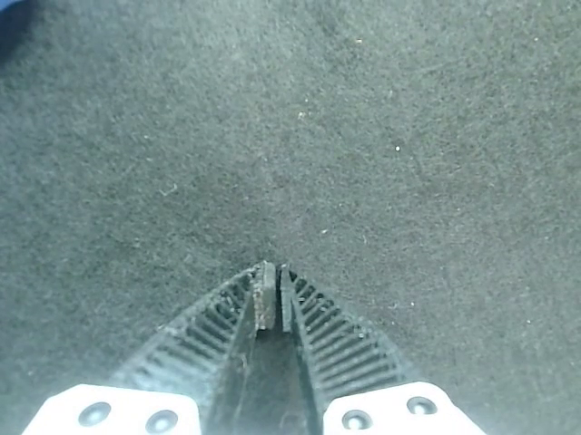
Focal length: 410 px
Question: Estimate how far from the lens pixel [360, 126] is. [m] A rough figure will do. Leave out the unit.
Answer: 0.12

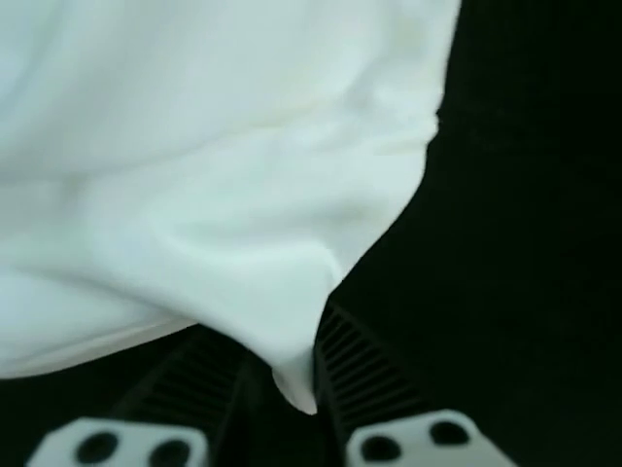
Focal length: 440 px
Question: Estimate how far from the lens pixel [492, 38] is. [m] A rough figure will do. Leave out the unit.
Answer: 0.11

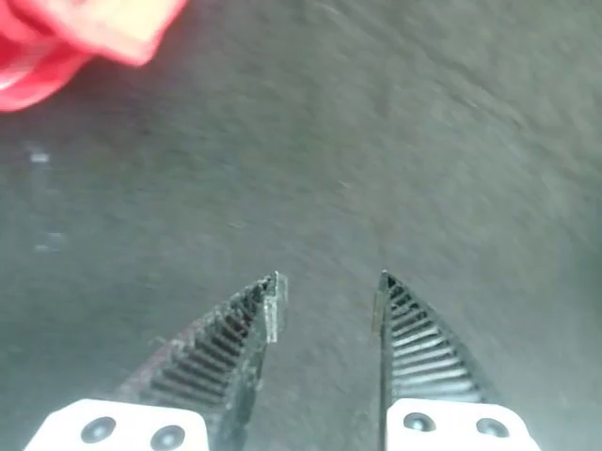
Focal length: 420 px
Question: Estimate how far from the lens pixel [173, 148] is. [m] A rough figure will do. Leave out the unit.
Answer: 0.16

